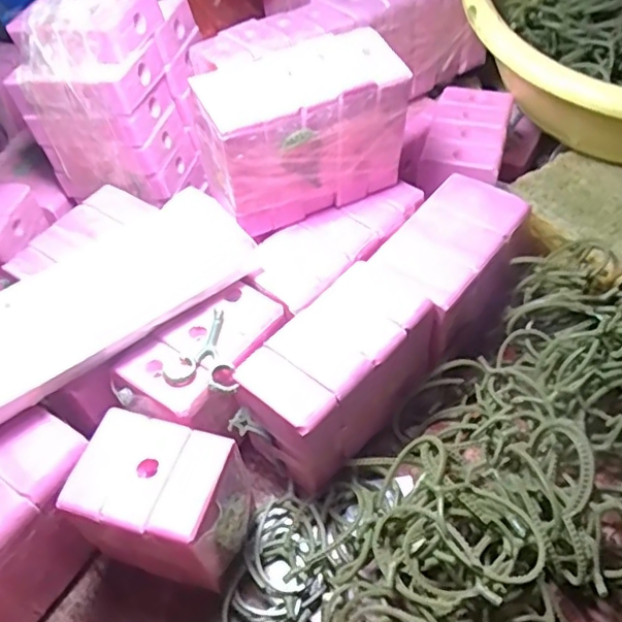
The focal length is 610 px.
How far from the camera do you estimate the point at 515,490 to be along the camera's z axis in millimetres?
259

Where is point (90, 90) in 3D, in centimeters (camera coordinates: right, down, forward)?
(-10.9, -10.9, 30.1)

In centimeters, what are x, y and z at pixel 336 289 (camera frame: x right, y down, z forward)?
(1.2, -1.0, 28.8)

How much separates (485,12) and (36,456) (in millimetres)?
317

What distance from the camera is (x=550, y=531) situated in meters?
0.246

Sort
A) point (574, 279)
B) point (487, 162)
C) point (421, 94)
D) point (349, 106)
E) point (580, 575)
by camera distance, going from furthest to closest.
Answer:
point (421, 94), point (487, 162), point (574, 279), point (349, 106), point (580, 575)

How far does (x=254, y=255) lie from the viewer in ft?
0.969

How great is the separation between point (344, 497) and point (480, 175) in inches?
7.38

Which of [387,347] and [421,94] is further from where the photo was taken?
[421,94]

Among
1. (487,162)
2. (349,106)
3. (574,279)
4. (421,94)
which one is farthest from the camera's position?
(421,94)

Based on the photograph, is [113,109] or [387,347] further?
[113,109]

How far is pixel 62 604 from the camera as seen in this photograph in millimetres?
271

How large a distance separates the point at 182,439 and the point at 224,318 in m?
0.060

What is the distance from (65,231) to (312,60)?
15.8 cm

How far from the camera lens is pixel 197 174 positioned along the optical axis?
1.246ft

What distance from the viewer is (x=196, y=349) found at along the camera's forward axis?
0.868 feet

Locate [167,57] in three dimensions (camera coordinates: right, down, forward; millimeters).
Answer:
(-80, -141, 339)

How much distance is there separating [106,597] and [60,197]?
0.743 feet

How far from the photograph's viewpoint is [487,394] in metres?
0.304

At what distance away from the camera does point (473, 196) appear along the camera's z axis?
32.4cm

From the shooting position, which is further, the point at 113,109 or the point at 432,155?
the point at 432,155

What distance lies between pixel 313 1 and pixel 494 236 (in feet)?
0.658

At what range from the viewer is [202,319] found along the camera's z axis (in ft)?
0.914
